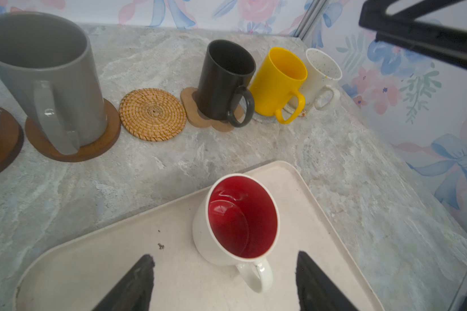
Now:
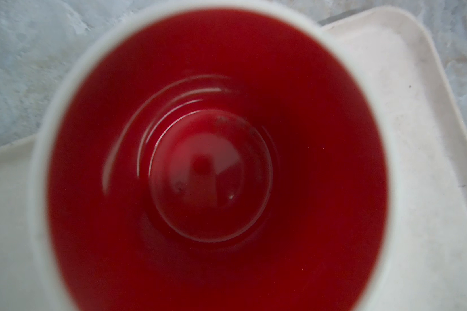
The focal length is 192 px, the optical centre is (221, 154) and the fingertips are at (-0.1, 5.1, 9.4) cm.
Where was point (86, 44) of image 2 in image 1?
[163, 173]
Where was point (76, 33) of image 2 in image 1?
[159, 168]
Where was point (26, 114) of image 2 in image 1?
[135, 203]
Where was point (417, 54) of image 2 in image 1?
[296, 177]
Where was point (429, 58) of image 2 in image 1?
[300, 179]
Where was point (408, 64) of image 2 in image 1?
[293, 181]
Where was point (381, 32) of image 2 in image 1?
[280, 168]
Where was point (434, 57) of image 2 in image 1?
[301, 179]
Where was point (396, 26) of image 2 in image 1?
[286, 166]
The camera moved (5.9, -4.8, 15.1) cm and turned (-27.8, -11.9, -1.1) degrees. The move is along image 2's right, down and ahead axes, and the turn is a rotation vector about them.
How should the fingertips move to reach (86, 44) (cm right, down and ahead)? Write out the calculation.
In image 1: (163, 173)
Lens distortion: small
Without the rotation = (163, 173) rotated by (27.8, 11.9, 1.1) degrees = (203, 76)
Parallax in x = 203 - 86 = 117 px
Pixels from centre = 203 - 221 = -18 px
Depth = (focal length × move right - pixels from centre × move ahead) / parallax = (192 × 5.9 - (-18) × 15.1) / 117 = (1132.8 - (-271.8)) / 117 = 1404.6 / 117 = 12.0 cm
Right of the camera ≈ -8.5 cm
Down from the camera ≈ -6.5 cm
From the fingertips = (right, down, depth) - fingertips = (-8.5, -6.5, 12.0) - (-0.1, 5.1, 9.4) = (-8.4, -11.6, 2.6) cm
Between the fingers? no
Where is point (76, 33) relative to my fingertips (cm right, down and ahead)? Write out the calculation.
In image 1: (159, 168)
Lens distortion: small
Without the rotation = (159, 168) rotated by (27.8, 11.9, 1.1) degrees = (199, 70)
Parallax in x = 199 - 76 = 123 px
Pixels from centre = 199 - 221 = -22 px
Depth = (focal length × move right - pixels from centre × move ahead) / parallax = (192 × 5.9 - (-22) × 15.1) / 123 = (1132.8 - (-332.2)) / 123 = 1465 / 123 = 11.9 cm
Right of the camera ≈ -9.1 cm
Down from the camera ≈ -7.1 cm
From the fingertips = (right, down, depth) - fingertips = (-9.1, -7.1, 11.9) - (-0.1, 5.1, 9.4) = (-9.0, -12.2, 2.5) cm
Between the fingers? no
